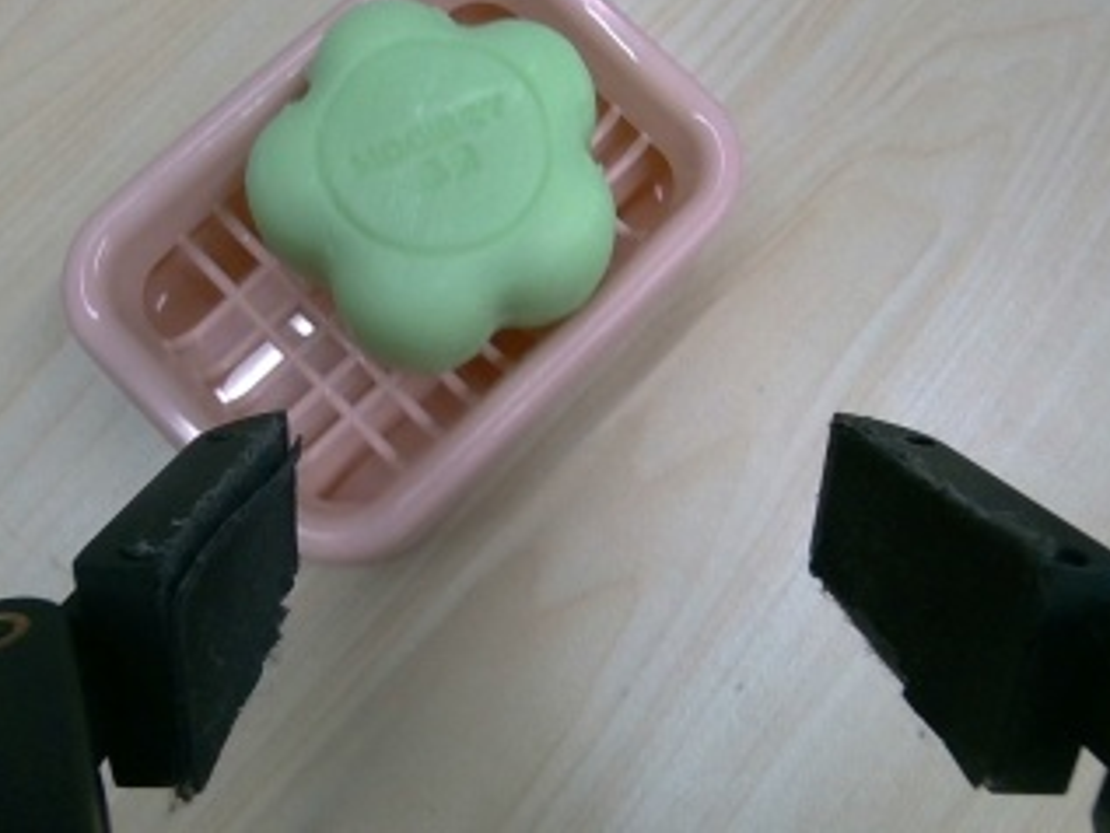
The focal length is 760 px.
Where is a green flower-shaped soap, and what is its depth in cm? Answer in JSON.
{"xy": [432, 201], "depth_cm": 12.4}
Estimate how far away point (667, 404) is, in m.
0.17
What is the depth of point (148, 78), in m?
0.18
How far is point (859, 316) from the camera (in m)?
0.18
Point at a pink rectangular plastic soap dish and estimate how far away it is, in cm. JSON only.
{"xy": [208, 334], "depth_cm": 15.7}
